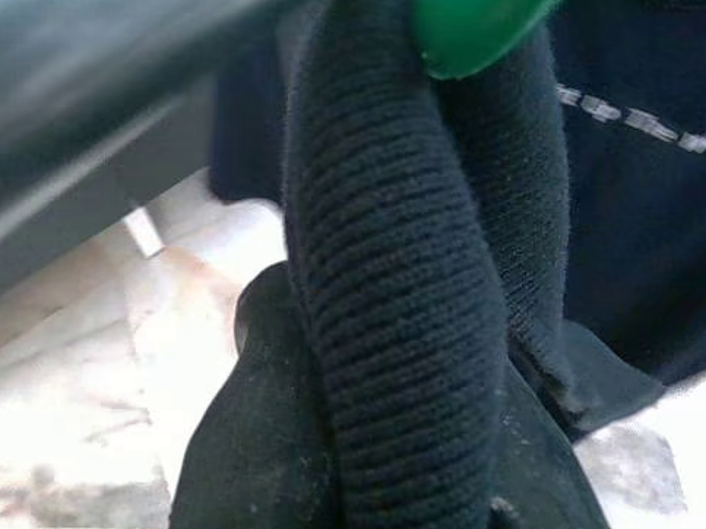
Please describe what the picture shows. The picture shows a close view of dark fabric with a ribbed knit band, beneath a rounded green object at the top edge, with a pale floor in the background.
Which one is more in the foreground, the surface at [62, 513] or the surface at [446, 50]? Checking the surface at [62, 513] against the surface at [446, 50], the one with less depth is the surface at [446, 50].
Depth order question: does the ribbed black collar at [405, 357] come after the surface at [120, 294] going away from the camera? No.
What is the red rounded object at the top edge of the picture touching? The rounded object at the top edge is green, not red, and it appears to be against the dark fabric.
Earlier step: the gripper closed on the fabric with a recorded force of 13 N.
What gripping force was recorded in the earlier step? 13 N
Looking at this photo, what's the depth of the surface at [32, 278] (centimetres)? Seen from the camera, the surface at [32, 278] lies at a depth of 99.6 cm.
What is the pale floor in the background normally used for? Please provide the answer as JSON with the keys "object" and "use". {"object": "floor", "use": "walking and standing on"}
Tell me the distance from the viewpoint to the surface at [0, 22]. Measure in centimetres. The distance between the lens and the surface at [0, 22] is 7.7 cm.
